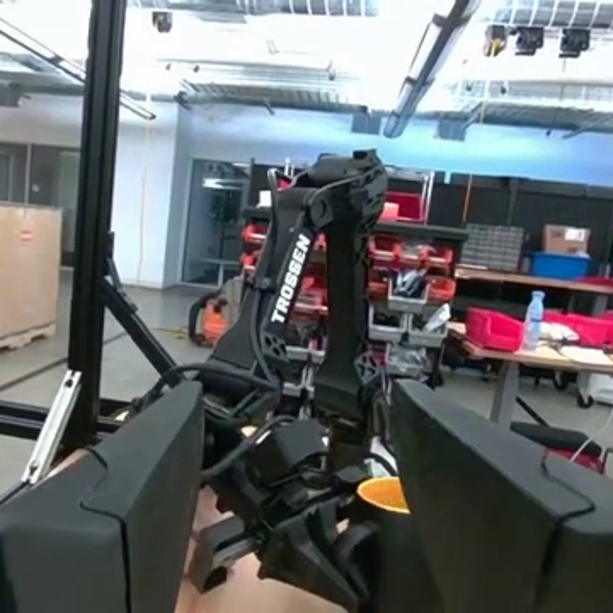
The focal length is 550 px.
Operator: Self-check: in my camera frame, up or down to aim at the black mug?
Robot: down
Operator: is the gripper right of the black mug
Robot: no
Operator: Determine if the end effector, advanced 20 inches along its pointing direction, would still be short of the black mug.
Robot: no
